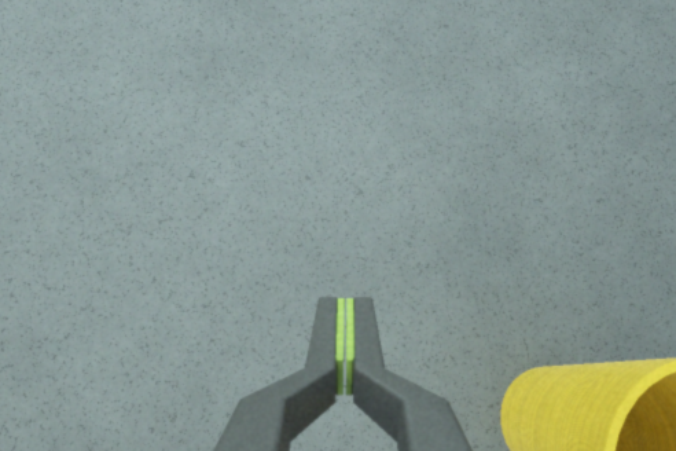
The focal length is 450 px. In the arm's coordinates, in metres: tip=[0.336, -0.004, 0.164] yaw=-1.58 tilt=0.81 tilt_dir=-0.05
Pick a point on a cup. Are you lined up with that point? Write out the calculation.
Cup: at (667, 448)
Where the gripper would land if lowered straight down: (334, 321)
Offset right in the picture: about 0.149 m
Offset up in the picture: about -0.055 m
Picture right, in the arm's axes = (cos(yaw), sin(yaw)) = (cos(-1.58), sin(-1.58)) = (-0.009, -1.000)
Picture up, in the arm's axes = (-sin(yaw), cos(yaw)) = (1.000, -0.009)
Move = offset right * picture right + offset up * picture up = 0.149 * (-0.009, -1.000) + (-0.055) * (1.000, -0.009) = (-0.056, -0.149) m
New position = tip + move = (0.336, -0.004) + (-0.056, -0.149) = (0.280, -0.153) m
Distance to move = sqrt((-0.056)^2 + (-0.149)^2) = 0.159 m
Lined up (within 0.02 m)? 0.159 >= 0.02, so no
